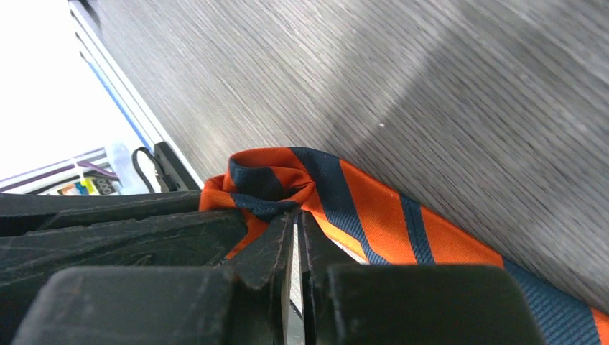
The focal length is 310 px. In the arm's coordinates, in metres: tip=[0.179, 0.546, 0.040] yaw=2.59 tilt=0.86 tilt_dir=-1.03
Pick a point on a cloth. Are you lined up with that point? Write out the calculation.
Cloth: at (278, 179)
Where the gripper would land if lowered straight down: (326, 195)
Offset right in the image ≈ -0.001 m
Offset up in the image ≈ 0.021 m
Image right, in the arm's axes = (cos(yaw), sin(yaw)) = (cos(2.59), sin(2.59)) = (-0.852, 0.524)
Image up, in the arm's axes = (-sin(yaw), cos(yaw)) = (-0.524, -0.852)
Move = offset right · image right + offset up · image up = -0.001 · (-0.852, 0.524) + 0.021 · (-0.524, -0.852) = (-0.010, -0.018) m
Target = tip + move = (0.179, 0.546) + (-0.010, -0.018) = (0.169, 0.528) m
Distance to move = √((-0.010)² + (-0.018)²) = 0.021 m
Lined up (within 0.02 m)? 0.021 ≥ 0.02, so no
